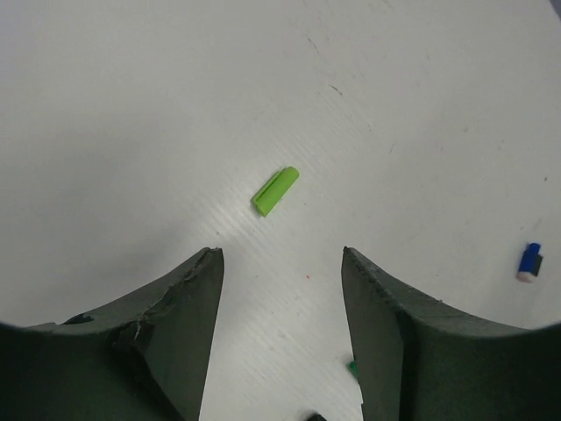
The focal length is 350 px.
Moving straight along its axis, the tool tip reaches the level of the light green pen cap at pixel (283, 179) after 9.7 cm.
